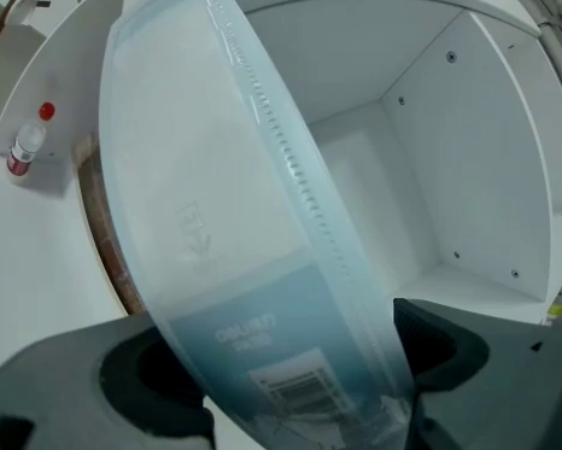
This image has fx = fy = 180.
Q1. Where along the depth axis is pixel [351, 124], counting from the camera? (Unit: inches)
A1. 11.6 in

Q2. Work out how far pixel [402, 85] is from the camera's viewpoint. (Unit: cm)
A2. 20.9 cm

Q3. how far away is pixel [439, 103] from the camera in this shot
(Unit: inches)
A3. 6.4 in

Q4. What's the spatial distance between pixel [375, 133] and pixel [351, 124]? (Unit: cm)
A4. 5.0 cm

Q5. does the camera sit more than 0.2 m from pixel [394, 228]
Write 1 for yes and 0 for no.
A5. 1

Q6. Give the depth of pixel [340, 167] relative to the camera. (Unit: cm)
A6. 30.5 cm

